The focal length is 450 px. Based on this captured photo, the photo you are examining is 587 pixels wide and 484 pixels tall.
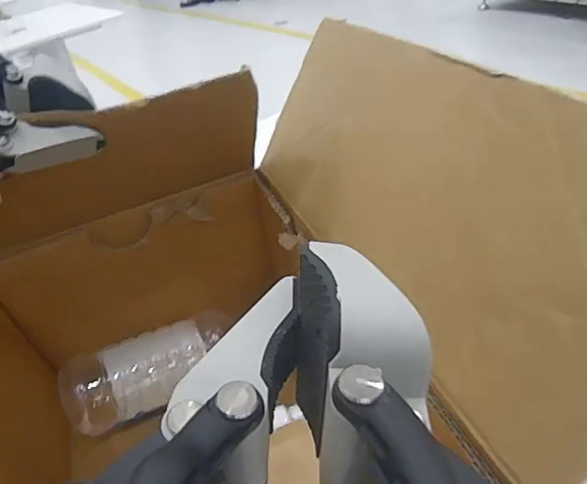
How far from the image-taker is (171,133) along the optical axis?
29.3 centimetres

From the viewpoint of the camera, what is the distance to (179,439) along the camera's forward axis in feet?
0.244

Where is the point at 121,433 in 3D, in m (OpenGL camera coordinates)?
(-0.139, -0.154, -0.351)

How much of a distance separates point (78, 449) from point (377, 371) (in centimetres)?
35.1

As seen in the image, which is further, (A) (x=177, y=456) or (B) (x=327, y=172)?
(B) (x=327, y=172)

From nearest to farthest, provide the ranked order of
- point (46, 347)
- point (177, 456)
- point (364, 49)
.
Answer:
point (177, 456) < point (364, 49) < point (46, 347)

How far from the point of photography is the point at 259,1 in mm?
4595

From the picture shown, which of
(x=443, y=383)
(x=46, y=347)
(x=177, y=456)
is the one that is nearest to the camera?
(x=177, y=456)

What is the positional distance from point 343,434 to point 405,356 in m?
0.022

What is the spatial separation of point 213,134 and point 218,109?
0.72 inches

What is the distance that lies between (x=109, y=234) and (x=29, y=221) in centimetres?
5.0

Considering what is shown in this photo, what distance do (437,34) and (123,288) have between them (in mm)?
3282

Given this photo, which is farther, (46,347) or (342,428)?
(46,347)

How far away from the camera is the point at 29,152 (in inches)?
9.39

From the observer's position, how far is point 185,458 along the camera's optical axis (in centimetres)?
7.0

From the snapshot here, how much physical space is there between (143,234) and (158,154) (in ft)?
0.219

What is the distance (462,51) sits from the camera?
278.7 cm

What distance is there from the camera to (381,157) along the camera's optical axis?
0.806 ft

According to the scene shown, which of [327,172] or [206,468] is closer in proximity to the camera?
[206,468]

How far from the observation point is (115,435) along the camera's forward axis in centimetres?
35.0

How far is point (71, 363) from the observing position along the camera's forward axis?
1.210ft

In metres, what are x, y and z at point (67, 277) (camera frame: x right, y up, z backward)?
(-0.165, -0.027, -0.329)

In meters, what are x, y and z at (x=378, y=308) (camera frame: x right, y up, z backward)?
(0.018, -0.015, -0.097)
